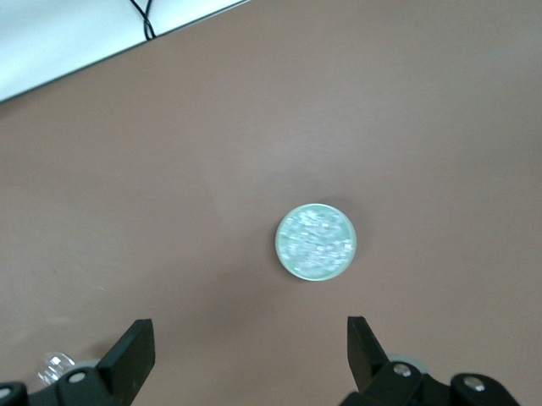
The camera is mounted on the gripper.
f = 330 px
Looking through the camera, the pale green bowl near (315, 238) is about 57.8 centimetres away.
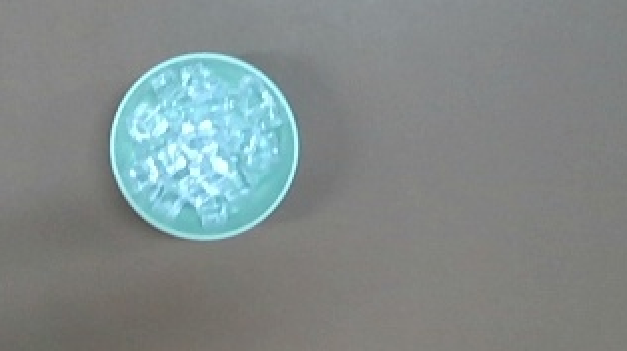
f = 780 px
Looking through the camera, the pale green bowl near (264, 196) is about 55.7 centimetres away.
